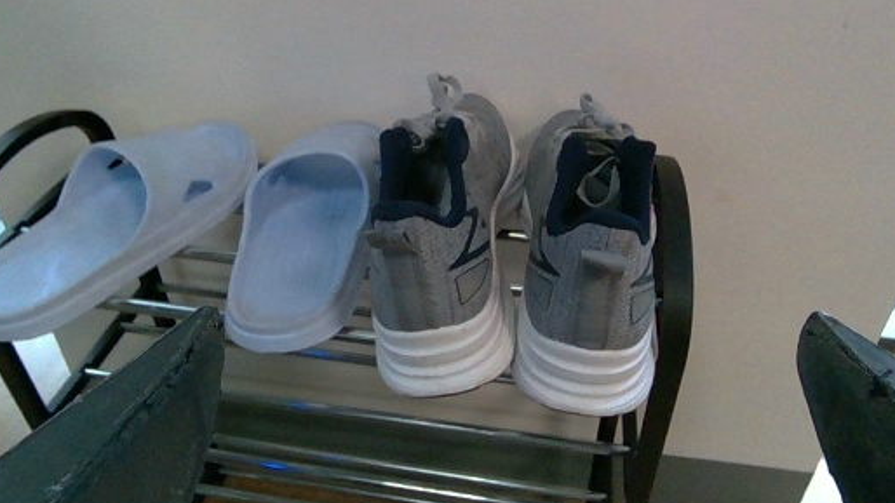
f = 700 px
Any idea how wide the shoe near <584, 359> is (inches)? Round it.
3 inches.
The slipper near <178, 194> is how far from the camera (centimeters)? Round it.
51 centimeters.
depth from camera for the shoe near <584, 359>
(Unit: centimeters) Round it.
38 centimeters.
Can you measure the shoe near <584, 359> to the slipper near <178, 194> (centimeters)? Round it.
32 centimeters.
